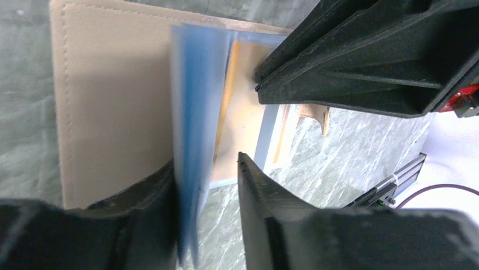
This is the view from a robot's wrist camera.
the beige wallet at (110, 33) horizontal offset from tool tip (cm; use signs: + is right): -4.0
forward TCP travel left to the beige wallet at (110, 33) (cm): 1.5
